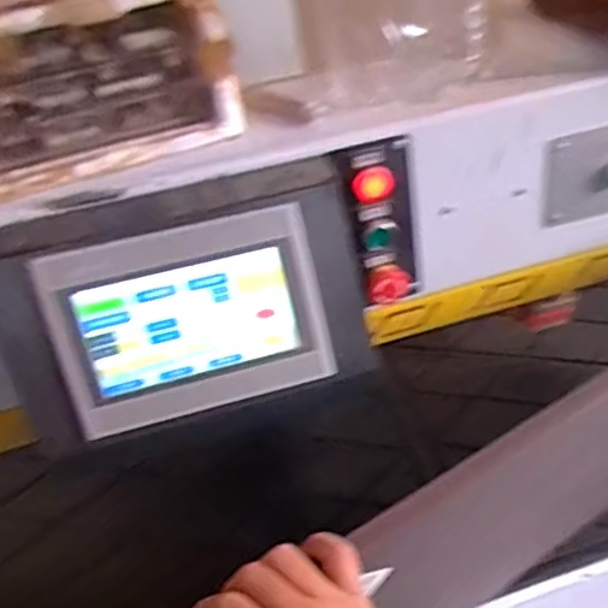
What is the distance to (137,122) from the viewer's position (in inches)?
25.02

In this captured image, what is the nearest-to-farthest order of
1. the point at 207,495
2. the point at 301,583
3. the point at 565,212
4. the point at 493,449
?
the point at 301,583 → the point at 493,449 → the point at 565,212 → the point at 207,495

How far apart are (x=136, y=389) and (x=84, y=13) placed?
28.8cm

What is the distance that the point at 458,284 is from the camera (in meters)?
0.746

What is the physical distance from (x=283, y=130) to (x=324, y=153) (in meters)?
0.041

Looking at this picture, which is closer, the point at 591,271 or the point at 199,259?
the point at 199,259

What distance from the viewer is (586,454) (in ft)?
2.046

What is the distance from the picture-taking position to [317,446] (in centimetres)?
100.1

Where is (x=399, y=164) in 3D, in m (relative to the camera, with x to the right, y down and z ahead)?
(0.088, -0.125, 0.650)

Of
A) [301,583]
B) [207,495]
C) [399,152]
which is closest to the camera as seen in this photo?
[301,583]

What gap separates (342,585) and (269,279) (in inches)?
10.15

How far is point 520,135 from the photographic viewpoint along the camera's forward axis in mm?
667

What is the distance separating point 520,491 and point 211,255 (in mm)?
315

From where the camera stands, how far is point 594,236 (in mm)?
739

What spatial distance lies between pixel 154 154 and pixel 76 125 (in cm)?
6.3

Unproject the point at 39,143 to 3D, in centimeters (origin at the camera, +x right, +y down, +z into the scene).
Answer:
(-20.8, -12.8, 62.2)

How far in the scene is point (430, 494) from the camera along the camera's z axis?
47.1 cm

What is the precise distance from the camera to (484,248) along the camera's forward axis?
72.9cm

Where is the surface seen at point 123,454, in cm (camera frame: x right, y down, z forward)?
(-14.7, 12.6, 62.9)

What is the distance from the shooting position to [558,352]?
1.003 meters

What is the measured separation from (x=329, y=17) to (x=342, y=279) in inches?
9.18

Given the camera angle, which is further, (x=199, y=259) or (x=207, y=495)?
(x=207, y=495)

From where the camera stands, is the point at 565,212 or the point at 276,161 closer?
the point at 276,161
